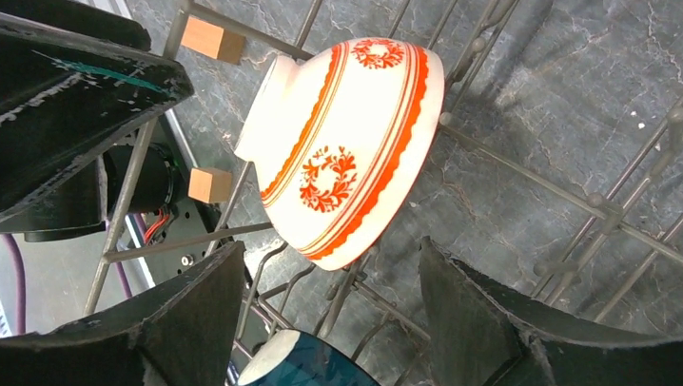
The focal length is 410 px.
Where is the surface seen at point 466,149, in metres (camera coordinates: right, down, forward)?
(0.079, -0.027, 0.260)

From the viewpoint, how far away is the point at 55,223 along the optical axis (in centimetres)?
27.5

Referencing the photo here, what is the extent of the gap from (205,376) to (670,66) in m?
0.252

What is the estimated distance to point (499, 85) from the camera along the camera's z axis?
248 millimetres

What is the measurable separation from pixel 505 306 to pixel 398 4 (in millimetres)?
242

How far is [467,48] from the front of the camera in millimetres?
254

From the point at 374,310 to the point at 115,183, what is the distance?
22.9cm

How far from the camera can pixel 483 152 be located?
25.5 cm

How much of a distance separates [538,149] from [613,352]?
0.217 metres

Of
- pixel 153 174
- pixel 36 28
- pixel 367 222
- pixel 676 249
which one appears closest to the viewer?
pixel 36 28

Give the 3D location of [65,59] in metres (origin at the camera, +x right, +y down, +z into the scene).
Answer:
(-0.085, -0.041, 0.124)

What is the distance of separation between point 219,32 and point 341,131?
8.83 inches

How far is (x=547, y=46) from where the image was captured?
235mm

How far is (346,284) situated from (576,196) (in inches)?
6.44

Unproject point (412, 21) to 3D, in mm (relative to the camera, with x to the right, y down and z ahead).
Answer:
(47, -113, 273)

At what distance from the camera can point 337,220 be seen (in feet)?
0.511

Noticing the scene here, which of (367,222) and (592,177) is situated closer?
(367,222)

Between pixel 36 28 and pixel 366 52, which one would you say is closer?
pixel 36 28

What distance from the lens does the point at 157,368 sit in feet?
0.243

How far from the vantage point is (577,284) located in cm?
23.4

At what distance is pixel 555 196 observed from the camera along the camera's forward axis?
0.779ft

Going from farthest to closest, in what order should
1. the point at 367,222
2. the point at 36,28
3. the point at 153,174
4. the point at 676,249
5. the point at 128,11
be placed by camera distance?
the point at 128,11 → the point at 153,174 → the point at 676,249 → the point at 367,222 → the point at 36,28
